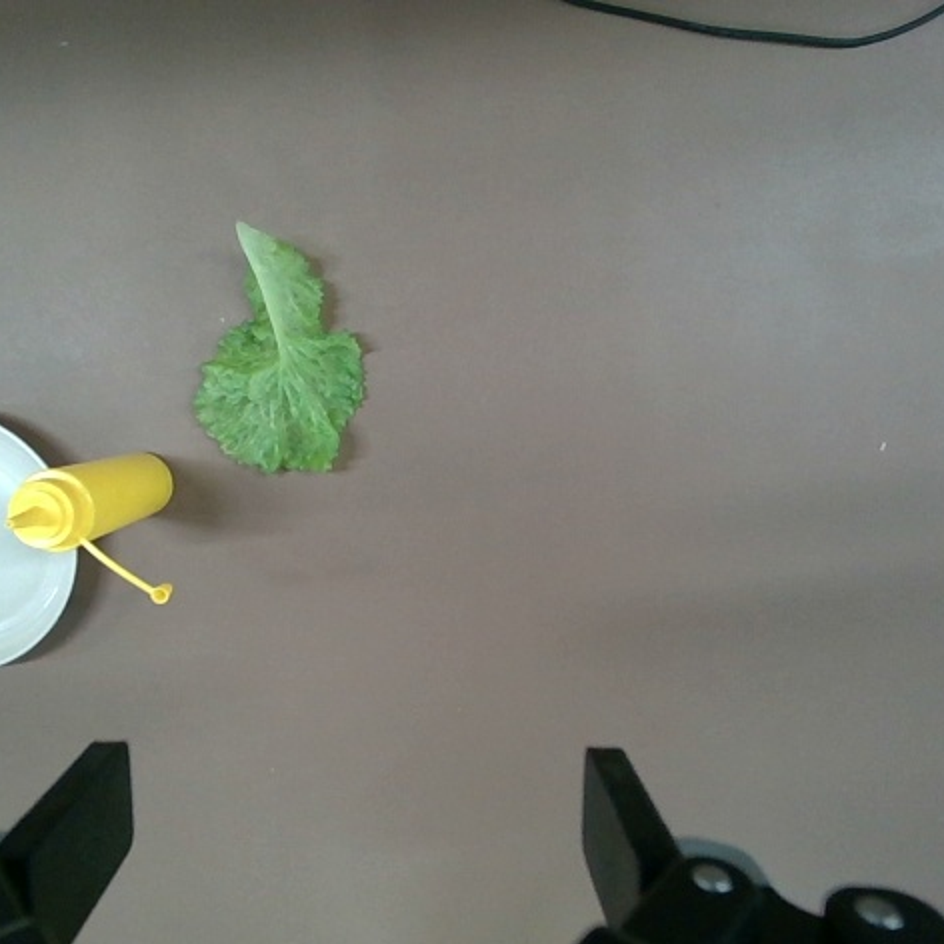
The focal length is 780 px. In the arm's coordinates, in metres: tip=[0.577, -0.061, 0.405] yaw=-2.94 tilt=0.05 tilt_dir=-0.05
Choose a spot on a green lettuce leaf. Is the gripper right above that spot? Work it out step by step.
Green lettuce leaf: pixel (285, 379)
Where the gripper would land: (423, 508)
Gap right in the picture ~ -0.095 m
Gap up in the picture ~ 0.093 m
Picture right, in the arm's axes = (cos(yaw), sin(yaw)) = (cos(-2.94), sin(-2.94)) = (-0.980, -0.200)
Picture up, in the arm's axes = (-sin(yaw), cos(yaw)) = (0.200, -0.980)
Move = gap right * picture right + gap up * picture up = -0.095 * (-0.980, -0.200) + 0.093 * (0.200, -0.980) = (0.112, -0.072) m
New position = tip + move = (0.577, -0.061) + (0.112, -0.072) = (0.689, -0.133) m
Distance to move = sqrt(0.112**2 + (-0.072)**2) = 0.133 m
Lined up (within 0.02 m)? 0.133 >= 0.02, so no
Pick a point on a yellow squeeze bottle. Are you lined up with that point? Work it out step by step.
Yellow squeeze bottle: pixel (101, 503)
Where the gripper would land: (423, 508)
Gap right in the picture ~ -0.184 m
Gap up in the picture ~ 0.019 m
Picture right, in the arm's axes = (cos(yaw), sin(yaw)) = (cos(-2.94), sin(-2.94)) = (-0.980, -0.200)
Picture up, in the arm's axes = (-sin(yaw), cos(yaw)) = (0.200, -0.980)
Move = gap right * picture right + gap up * picture up = -0.184 * (-0.980, -0.200) + 0.019 * (0.200, -0.980) = (0.184, 0.018) m
New position = tip + move = (0.577, -0.061) + (0.184, 0.018) = (0.761, -0.043) m
Distance to move = sqrt(0.184**2 + 0.018**2) = 0.185 m
Lined up (within 0.02 m)? 0.185 >= 0.02, so no
